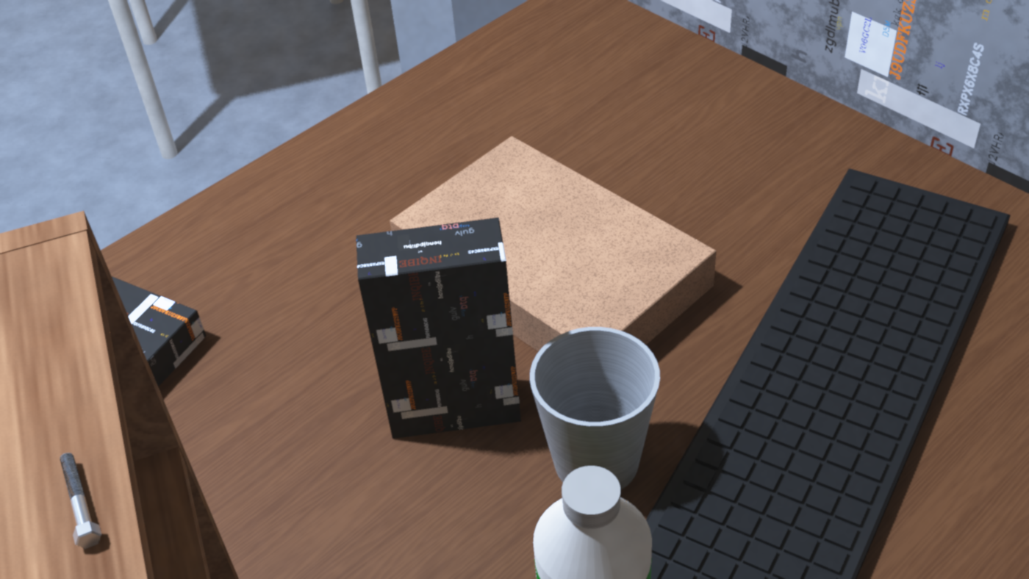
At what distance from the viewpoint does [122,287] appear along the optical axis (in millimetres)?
927

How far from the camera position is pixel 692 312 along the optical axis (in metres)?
0.913

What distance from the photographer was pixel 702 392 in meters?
0.859

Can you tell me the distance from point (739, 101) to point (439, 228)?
0.434m

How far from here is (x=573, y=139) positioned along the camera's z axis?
1.066 m

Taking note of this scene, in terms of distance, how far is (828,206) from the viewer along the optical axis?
965 millimetres

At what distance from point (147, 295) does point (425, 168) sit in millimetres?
264

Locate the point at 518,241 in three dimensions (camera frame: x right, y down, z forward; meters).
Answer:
(0.003, -0.037, 0.922)

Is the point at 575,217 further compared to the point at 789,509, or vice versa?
the point at 575,217

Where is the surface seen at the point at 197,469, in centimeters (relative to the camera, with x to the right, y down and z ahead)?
(-21.9, 12.4, 83.8)

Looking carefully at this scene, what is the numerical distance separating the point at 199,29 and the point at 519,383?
1.787 m

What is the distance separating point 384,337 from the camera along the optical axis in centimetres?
77.2

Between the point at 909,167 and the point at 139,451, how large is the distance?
67.4cm

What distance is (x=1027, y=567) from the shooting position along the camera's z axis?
747 millimetres

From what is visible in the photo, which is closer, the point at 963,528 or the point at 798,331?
the point at 963,528

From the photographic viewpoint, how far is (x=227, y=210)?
102.8 cm

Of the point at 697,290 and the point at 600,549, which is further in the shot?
the point at 697,290

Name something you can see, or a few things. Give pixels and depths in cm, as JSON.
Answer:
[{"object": "bolt", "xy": [84, 524], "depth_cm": 41.0}, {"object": "keyboard", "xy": [828, 391], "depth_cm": 83.3}]
